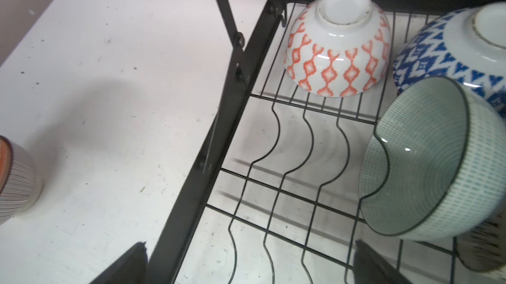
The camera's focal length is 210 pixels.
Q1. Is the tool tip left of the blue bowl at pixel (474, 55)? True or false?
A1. true

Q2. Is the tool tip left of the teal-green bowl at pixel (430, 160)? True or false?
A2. true

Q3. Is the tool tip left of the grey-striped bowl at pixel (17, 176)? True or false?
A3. false

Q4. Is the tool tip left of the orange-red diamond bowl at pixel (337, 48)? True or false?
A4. true

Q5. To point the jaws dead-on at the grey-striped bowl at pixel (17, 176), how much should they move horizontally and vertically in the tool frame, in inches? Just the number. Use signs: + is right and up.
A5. -10.7, -2.4

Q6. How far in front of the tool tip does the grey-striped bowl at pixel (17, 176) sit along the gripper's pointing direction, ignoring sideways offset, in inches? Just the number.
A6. 5.1

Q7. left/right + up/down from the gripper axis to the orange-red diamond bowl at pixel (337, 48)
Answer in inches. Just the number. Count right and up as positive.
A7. 3.1, 2.7

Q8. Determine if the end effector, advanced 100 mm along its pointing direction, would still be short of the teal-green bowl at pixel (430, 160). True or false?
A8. false

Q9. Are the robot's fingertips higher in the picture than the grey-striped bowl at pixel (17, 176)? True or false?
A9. false

